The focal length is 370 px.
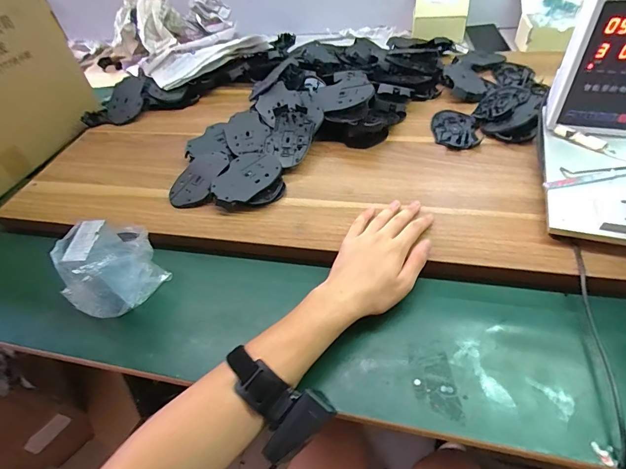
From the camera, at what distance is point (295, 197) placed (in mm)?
554

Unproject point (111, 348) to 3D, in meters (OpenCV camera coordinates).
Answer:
(-0.238, 0.135, 0.435)

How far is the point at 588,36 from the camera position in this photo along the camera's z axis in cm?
45.8

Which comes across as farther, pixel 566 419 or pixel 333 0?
pixel 333 0

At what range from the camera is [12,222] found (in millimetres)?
560

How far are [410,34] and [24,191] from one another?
95.4cm

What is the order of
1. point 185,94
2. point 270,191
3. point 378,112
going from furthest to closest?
point 185,94 → point 378,112 → point 270,191

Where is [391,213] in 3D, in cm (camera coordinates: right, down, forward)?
(10.4, -2.8, 48.3)

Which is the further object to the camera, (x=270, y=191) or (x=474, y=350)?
(x=270, y=191)

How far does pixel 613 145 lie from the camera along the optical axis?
1.679ft

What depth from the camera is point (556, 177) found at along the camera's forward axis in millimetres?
479

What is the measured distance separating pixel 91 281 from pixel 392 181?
0.408 metres

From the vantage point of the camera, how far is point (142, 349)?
0.433 metres

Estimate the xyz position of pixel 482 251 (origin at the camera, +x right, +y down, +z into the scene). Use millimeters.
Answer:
(204, 20, 441)

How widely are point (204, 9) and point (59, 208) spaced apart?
66.1 centimetres

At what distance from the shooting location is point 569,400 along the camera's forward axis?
1.145 ft

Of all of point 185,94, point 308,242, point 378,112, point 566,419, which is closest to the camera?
point 566,419

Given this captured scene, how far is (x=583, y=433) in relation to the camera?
329 millimetres

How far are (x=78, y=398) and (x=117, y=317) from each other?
0.691m

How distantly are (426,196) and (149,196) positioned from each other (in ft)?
1.364

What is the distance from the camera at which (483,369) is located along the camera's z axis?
373 mm

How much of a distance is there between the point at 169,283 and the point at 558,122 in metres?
0.598

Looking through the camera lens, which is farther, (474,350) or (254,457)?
(254,457)
